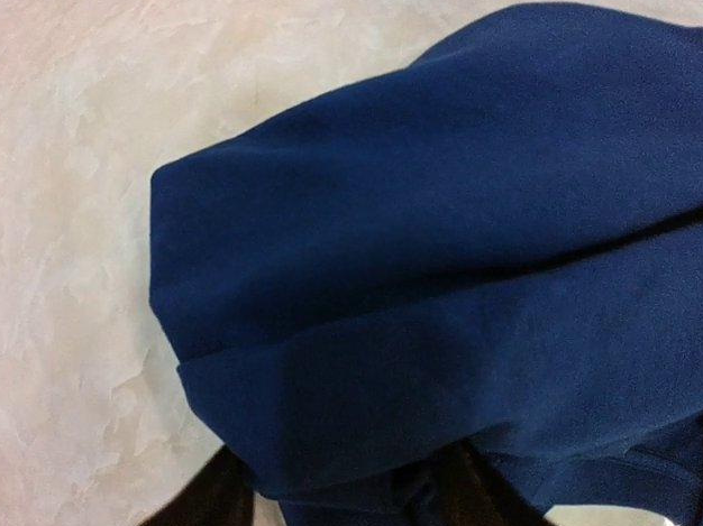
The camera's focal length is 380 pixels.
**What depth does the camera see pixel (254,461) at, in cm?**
7.9 centimeters

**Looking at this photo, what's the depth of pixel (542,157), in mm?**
82 millimeters

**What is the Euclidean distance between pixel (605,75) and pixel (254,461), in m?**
0.133 meters

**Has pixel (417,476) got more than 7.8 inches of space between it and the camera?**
no

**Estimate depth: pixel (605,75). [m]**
0.079 meters

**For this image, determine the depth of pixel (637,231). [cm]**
7.4 centimeters

